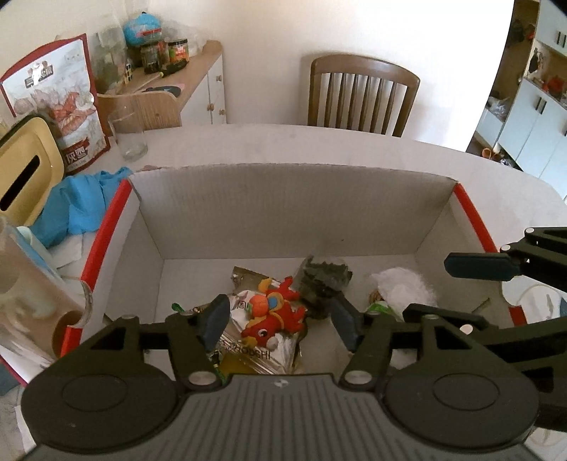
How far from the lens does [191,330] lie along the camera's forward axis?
0.090 meters

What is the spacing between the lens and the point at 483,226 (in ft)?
0.522

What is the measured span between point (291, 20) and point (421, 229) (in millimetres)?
909

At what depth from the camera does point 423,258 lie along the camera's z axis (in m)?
0.246

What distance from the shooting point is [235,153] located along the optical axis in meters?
0.371

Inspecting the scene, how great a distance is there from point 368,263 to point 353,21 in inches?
37.46

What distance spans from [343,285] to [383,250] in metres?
0.069

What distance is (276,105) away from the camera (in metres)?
0.990

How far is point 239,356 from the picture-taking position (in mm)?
163

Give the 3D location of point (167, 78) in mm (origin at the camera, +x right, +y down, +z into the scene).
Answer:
(-287, -399, 540)

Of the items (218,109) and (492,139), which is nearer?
(218,109)

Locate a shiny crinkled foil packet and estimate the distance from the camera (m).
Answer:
(247, 349), 0.161 m

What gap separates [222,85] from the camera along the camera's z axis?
2.748 feet

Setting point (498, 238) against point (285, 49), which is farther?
point (285, 49)

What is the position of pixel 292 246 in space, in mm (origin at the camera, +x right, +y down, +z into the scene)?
(11, 9, 245)

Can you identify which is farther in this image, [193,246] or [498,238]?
[498,238]

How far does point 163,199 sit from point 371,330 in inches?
6.88

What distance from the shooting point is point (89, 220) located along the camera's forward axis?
25.4 centimetres
